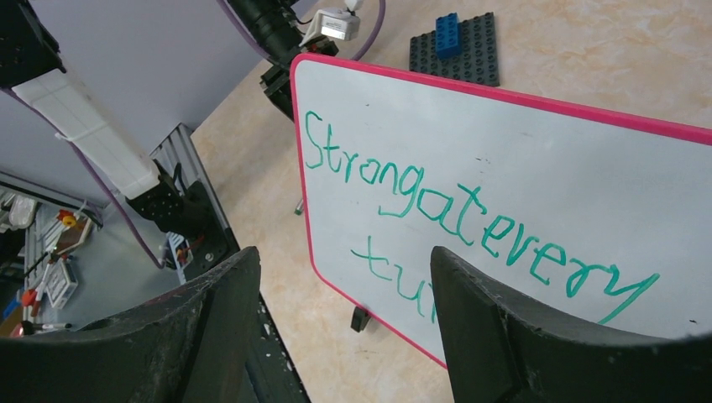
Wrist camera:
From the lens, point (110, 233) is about 81 centimeters away.
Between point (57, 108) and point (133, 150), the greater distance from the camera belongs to point (133, 150).
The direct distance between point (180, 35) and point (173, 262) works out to 45 centimeters.
